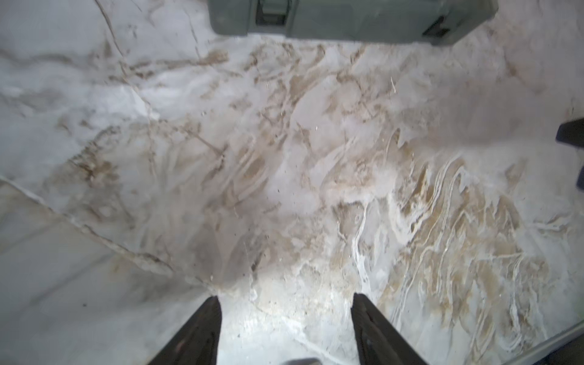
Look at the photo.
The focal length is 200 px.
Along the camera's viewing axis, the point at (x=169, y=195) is sixteen centimetres out.
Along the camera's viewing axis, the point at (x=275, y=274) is seventeen centimetres out.
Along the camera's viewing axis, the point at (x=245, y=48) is nineteen centimetres out.
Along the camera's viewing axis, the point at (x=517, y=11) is thirty-one centimetres out.
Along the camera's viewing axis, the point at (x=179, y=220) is sixteen centimetres out.
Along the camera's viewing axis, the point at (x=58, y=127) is fifteen centimetres out.
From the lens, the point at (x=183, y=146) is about seventeen centimetres away.
